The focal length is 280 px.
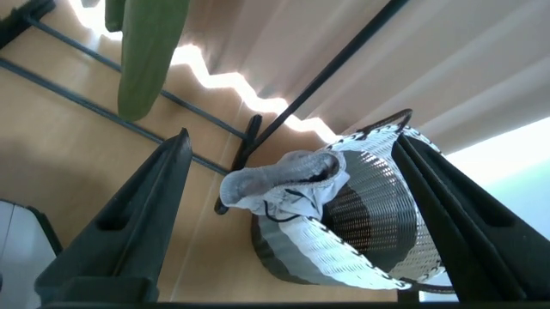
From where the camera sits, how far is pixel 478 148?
1.04 meters

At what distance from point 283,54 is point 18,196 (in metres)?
0.78

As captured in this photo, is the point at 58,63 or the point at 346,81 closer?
the point at 58,63

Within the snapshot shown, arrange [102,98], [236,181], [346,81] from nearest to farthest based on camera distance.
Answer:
[236,181] → [102,98] → [346,81]

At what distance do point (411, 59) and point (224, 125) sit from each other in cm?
62.2

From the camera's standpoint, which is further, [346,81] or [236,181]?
[346,81]

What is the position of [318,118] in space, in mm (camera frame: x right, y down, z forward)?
(187, -156, 1177)

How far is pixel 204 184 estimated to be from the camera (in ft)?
2.60

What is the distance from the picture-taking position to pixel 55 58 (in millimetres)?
694

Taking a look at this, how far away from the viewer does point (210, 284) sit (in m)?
0.73

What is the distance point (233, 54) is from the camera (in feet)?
2.99

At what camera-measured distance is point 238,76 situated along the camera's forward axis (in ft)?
3.18

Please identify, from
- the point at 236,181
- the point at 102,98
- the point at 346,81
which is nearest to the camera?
the point at 236,181

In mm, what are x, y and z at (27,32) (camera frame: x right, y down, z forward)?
(-615, -306, 682)

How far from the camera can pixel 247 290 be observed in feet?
2.53

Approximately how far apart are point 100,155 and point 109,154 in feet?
0.06

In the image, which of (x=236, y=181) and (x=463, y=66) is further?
(x=463, y=66)

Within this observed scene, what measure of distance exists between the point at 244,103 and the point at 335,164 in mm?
574

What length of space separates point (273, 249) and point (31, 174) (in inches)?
22.79

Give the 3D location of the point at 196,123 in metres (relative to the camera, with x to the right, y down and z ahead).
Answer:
(-0.235, -0.096, 0.841)

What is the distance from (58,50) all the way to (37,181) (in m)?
0.34

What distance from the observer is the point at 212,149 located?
33.32 inches

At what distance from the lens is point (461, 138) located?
110.1 cm
